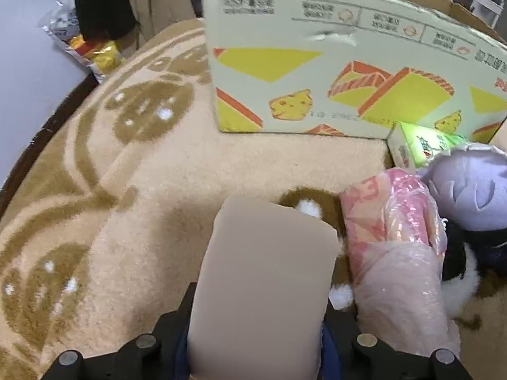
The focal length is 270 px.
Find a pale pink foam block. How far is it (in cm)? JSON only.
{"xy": [260, 298], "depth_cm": 8.9}
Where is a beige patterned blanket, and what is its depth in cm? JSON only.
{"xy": [97, 247], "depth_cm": 16.0}
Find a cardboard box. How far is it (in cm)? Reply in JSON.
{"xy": [316, 47], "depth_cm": 12.7}
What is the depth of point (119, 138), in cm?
21.2
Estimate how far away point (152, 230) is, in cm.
16.2
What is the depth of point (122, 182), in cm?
18.9
